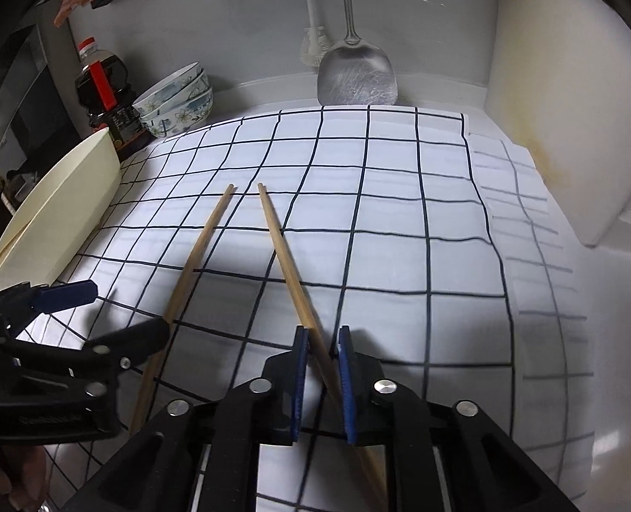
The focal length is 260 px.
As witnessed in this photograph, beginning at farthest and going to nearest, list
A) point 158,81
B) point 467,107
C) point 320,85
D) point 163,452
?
1. point 158,81
2. point 467,107
3. point 320,85
4. point 163,452

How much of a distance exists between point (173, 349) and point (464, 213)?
0.212 m

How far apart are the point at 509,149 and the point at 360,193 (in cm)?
17.2

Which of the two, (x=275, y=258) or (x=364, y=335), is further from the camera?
(x=275, y=258)

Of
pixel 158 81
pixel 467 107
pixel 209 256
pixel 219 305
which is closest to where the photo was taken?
pixel 219 305

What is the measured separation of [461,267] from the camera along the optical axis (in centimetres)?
13.8

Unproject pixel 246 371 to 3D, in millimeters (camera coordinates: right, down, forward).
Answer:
(-36, 59, 124)

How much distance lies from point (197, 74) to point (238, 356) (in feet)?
1.201

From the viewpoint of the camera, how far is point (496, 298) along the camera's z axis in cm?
12.2

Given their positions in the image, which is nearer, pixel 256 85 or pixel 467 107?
pixel 467 107

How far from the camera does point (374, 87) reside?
25.1cm

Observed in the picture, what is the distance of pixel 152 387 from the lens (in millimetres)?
119

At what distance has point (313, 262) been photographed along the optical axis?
0.159 meters

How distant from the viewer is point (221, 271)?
16.5 cm

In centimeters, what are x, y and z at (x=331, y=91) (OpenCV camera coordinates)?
(1.7, -19.1, 26.1)

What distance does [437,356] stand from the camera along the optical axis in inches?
4.43

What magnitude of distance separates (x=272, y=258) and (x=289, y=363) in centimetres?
8.6

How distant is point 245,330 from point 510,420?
149 mm

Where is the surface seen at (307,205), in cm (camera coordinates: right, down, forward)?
(-0.6, -3.7, 19.1)

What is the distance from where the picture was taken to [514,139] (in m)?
0.231

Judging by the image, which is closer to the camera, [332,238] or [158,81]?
[332,238]

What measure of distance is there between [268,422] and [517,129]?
363 millimetres

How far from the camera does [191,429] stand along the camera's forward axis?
0.057 m
